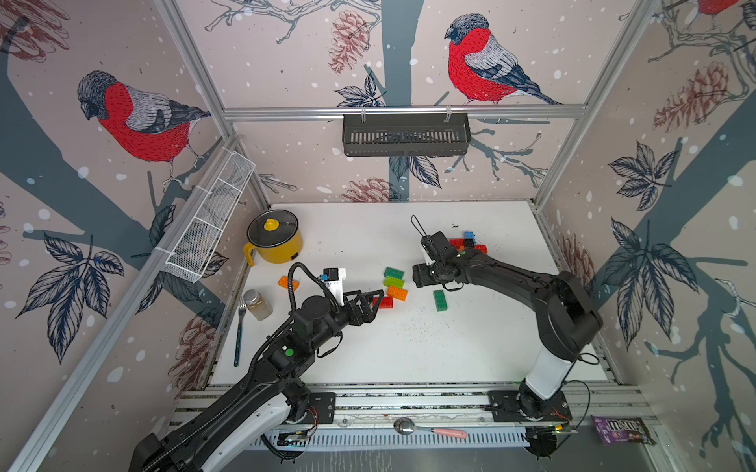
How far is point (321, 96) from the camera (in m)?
0.924
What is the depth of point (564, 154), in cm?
105.8
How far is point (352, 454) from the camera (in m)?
0.688
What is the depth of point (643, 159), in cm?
71.4
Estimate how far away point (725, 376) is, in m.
0.567
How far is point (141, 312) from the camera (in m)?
0.660
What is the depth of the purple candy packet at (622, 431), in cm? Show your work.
Actual size ~ 12.3 cm
Edges: (596, 430), (649, 432)
Size in the image = sqrt((649 - 596)**2 + (432 - 430)**2) = 53 px
Focal length ~ 290 px
Distance from the camera = focal length * actual size / size in the image = 290 * 12.3 / 53 = 67.3 cm
